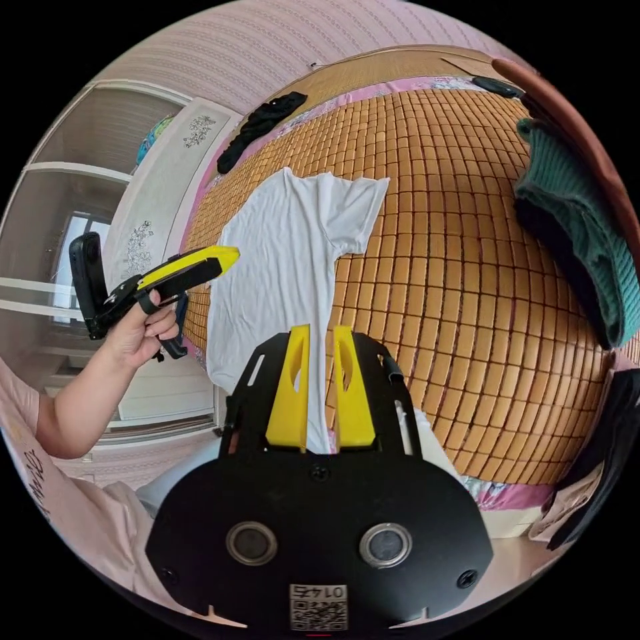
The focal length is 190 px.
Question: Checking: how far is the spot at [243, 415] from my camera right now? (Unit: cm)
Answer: 6.5cm

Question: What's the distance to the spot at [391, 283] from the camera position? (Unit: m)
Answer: 0.242m

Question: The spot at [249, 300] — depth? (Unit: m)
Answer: 0.420m

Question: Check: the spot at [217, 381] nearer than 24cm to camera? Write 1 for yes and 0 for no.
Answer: 0

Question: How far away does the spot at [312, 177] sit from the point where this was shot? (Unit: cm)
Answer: 34.3cm

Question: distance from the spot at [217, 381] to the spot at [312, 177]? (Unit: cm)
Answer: 61.1cm

